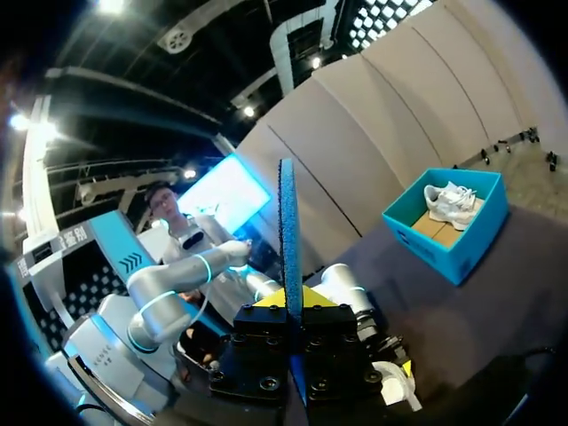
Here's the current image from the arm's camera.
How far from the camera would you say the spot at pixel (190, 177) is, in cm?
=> 525.4 cm
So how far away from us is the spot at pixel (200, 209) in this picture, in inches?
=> 65.3 in
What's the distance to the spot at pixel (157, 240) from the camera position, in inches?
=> 96.4 in
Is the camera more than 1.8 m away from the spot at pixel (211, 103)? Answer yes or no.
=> Yes
